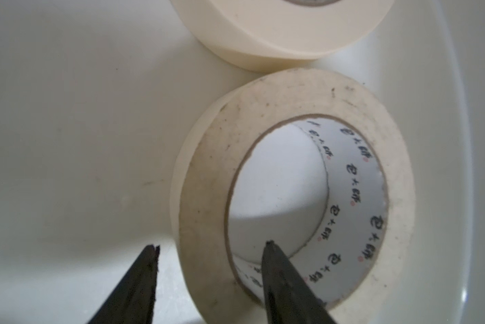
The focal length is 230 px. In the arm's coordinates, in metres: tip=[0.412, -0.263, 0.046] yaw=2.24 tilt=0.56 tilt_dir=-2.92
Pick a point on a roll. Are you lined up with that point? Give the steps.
Roll: at (208, 176)
Spot straight below the gripper: (214, 259)
Offset right in the picture ≈ -0.005 m
Offset up in the picture ≈ 0.034 m
Picture right, in the arm's axes = (cos(yaw), sin(yaw)) = (cos(2.24), sin(2.24)) = (-0.620, 0.784)
Picture up, in the arm's axes = (-sin(yaw), cos(yaw)) = (-0.784, -0.620)
Move = offset right × picture right + offset up × picture up = -0.005 × (-0.620, 0.784) + 0.034 × (-0.784, -0.620) = (-0.024, -0.025) m
Goal = tip + move = (0.412, -0.263) + (-0.024, -0.025) = (0.388, -0.288) m
Length of the move = √((-0.024)² + (-0.025)²) = 0.035 m
Lined up (within 0.02 m)? 0.035 ≥ 0.02, so no
